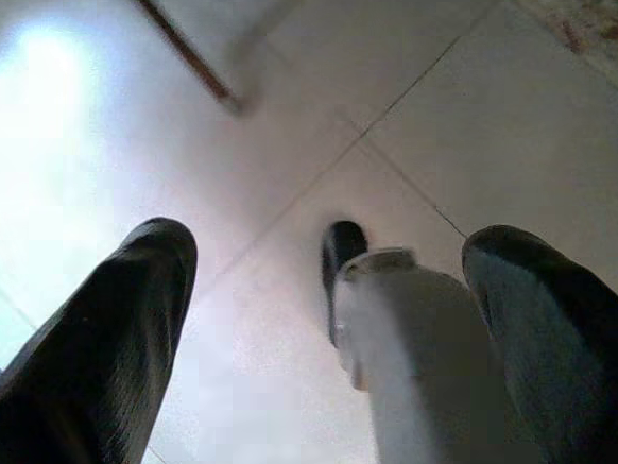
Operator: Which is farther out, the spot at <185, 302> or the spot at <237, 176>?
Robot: The more distant is the spot at <237, 176>.
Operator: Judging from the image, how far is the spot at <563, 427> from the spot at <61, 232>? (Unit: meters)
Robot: Straight line: 0.747 m.
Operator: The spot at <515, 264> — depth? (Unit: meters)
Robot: 0.080 m or so.
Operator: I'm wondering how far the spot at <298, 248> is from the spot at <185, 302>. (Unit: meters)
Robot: It comes to 0.558 m.
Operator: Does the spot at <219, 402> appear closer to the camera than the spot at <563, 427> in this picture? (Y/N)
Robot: N.
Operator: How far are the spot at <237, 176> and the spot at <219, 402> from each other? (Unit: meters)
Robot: 0.346 m
